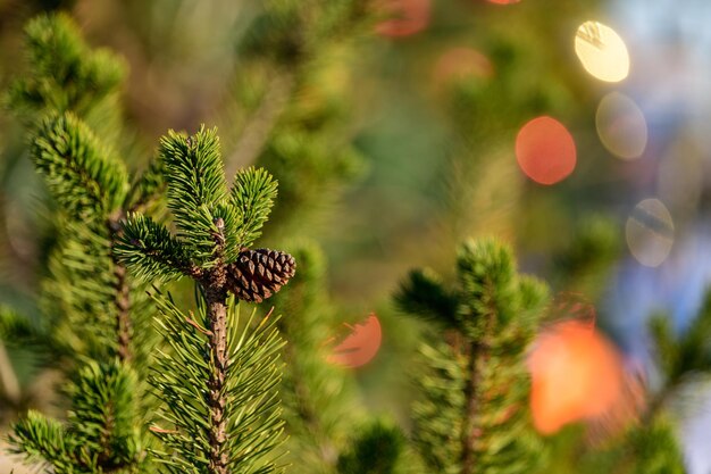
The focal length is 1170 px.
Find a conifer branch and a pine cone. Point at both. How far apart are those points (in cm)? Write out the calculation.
Conifer branch: at (78, 167), depth ≈ 73.9 cm
Pine cone: at (259, 273), depth ≈ 67.4 cm
Gap across the image ≈ 13.6 cm
Depth gap = 73.9 - 67.4 = 6.5 cm
Distance = √(gap across the image² + depth gap²) = √(13.6² + 6.5²) = 15.1 cm
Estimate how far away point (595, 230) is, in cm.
107.8
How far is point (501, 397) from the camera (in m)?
0.818
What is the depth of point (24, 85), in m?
0.857
